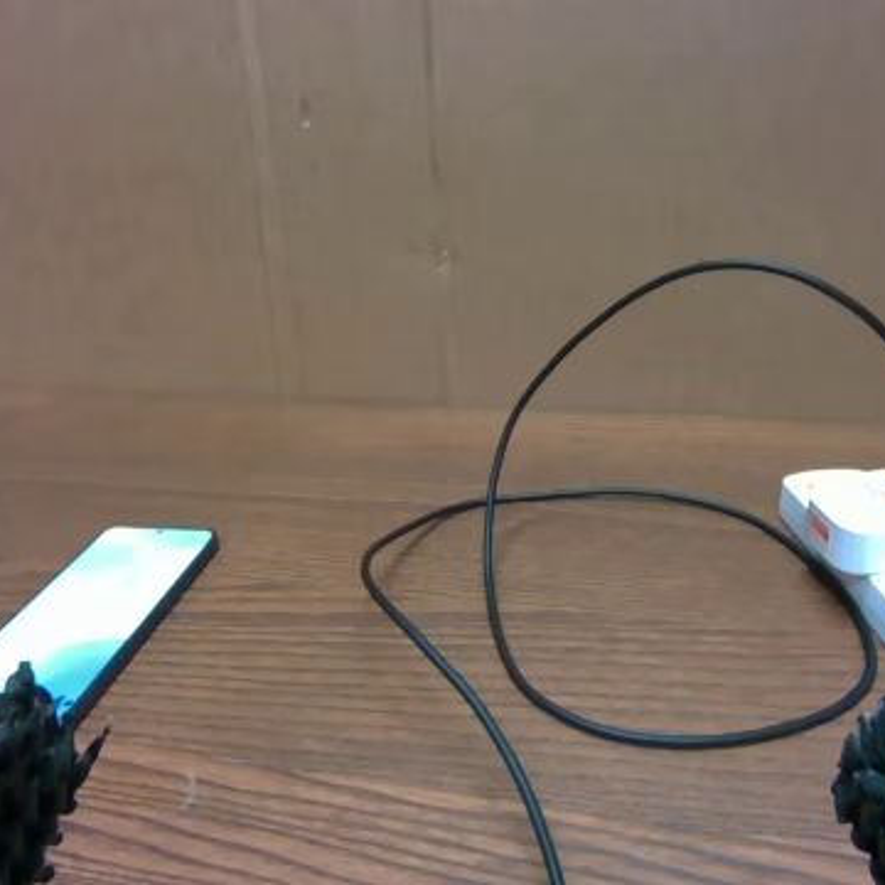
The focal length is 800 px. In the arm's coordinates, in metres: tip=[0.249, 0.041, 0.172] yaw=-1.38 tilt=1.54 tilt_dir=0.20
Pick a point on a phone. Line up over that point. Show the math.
Phone: pixel (79, 628)
Going straight down, the gripper lands: below the image
Gap right in the image ≈ -0.211 m
Gap up in the image ≈ 0.245 m
Image right, in the arm's axes = (cos(yaw), sin(yaw)) = (cos(-1.38), sin(-1.38)) = (0.190, -0.982)
Image up, in the arm's axes = (-sin(yaw), cos(yaw)) = (0.982, 0.190)
Move = gap right × image right + gap up × image up = -0.211 × (0.190, -0.982) + 0.245 × (0.982, 0.190) = (0.201, 0.254) m
Goal = tip + move = (0.249, 0.041) + (0.201, 0.254) = (0.450, 0.295) m
Distance to move = √(0.201² + 0.254²) = 0.324 m
Lined up to begin with (within 0.02 m)? 0.324 ≥ 0.02, so no
